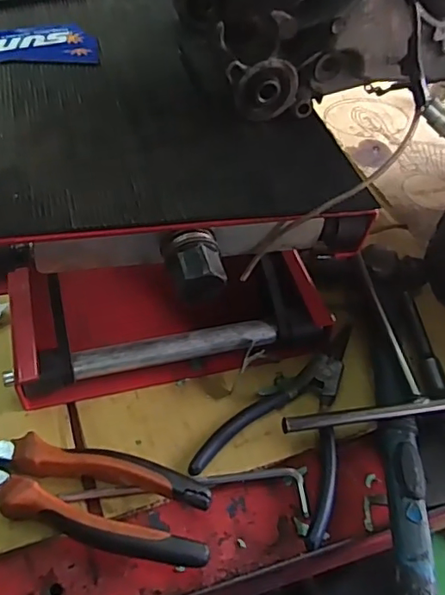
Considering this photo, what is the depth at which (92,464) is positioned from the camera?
13.12 inches

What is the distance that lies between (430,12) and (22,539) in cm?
40.0

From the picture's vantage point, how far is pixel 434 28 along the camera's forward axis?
0.34 metres

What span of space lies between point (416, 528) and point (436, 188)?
0.37 meters

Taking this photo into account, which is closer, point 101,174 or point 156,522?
point 101,174

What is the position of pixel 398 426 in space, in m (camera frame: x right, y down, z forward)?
(0.119, 0.087, 0.373)

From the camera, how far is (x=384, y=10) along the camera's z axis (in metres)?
0.32

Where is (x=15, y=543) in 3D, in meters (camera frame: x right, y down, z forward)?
(-0.124, 0.147, 0.320)

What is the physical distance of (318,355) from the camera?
41.7cm

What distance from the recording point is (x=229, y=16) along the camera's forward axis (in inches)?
16.31

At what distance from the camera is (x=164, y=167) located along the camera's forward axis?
0.31 meters

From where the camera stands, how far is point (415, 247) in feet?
1.69

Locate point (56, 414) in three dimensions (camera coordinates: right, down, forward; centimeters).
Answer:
(-11.7, 8.2, 37.8)

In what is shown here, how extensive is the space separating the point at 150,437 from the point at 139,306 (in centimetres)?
9.9

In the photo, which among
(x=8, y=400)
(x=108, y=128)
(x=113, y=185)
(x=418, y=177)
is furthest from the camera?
(x=418, y=177)

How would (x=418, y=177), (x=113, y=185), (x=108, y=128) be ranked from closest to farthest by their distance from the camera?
(x=113, y=185)
(x=108, y=128)
(x=418, y=177)

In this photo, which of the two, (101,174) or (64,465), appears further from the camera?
(64,465)

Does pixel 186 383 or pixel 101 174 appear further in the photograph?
pixel 186 383

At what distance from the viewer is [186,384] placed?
400 millimetres

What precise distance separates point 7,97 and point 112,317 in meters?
0.17

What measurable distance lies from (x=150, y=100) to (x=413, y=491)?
30.0 centimetres

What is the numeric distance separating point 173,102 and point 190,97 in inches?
0.54

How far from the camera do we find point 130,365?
38.3cm
